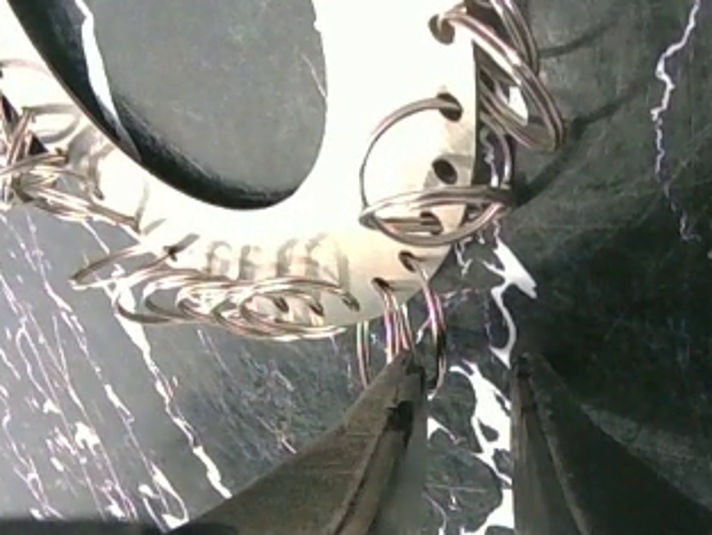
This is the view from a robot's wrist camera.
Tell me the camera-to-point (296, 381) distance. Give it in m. 0.205 m
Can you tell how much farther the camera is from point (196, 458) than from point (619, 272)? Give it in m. 0.147 m
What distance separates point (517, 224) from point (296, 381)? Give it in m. 0.087 m
